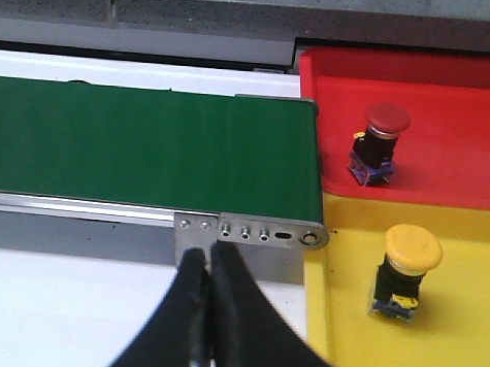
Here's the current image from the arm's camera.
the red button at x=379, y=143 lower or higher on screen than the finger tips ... higher
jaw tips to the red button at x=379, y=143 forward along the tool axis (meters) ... 0.33
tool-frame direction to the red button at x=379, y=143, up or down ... down
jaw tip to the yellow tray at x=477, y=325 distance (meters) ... 0.35
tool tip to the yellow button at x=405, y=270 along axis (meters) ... 0.19
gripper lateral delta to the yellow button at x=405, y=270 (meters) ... 0.13 to the right
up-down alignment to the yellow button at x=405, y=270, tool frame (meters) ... 0.13 down
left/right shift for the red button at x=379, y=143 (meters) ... 0.15 to the right
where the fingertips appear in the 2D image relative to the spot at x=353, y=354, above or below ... above
